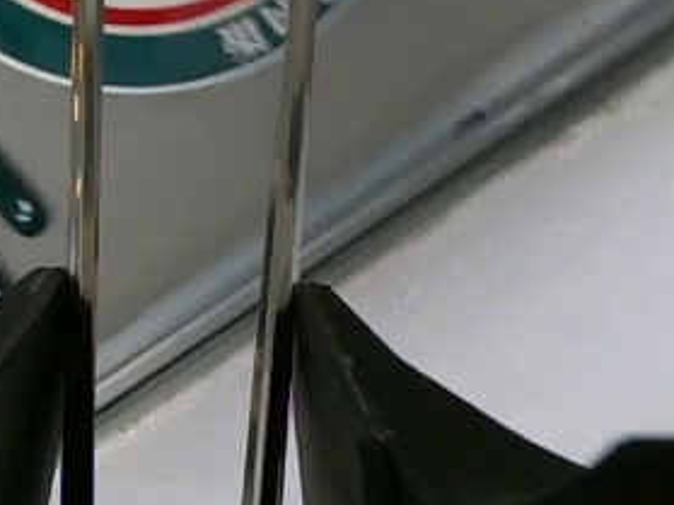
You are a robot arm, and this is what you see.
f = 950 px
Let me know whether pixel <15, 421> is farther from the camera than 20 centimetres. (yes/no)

No.

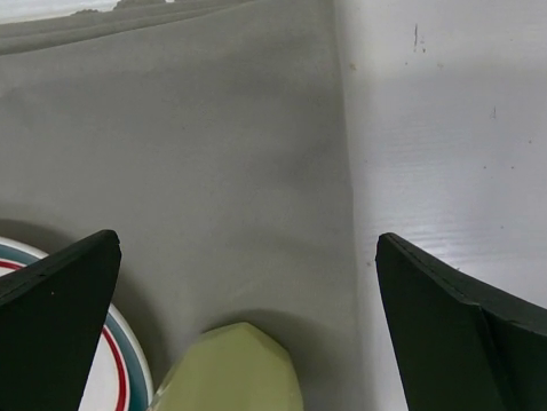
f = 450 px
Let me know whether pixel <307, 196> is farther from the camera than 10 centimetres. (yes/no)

Yes.

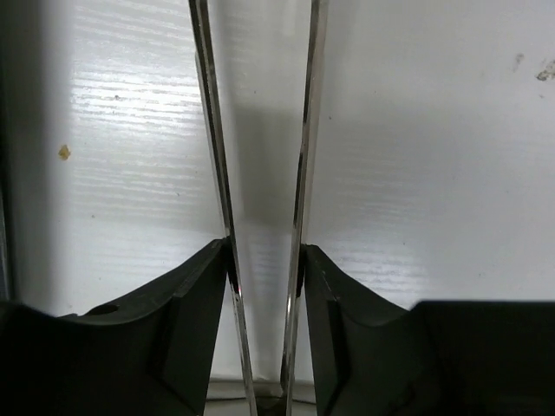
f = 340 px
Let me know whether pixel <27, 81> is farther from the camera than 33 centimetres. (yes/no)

No.

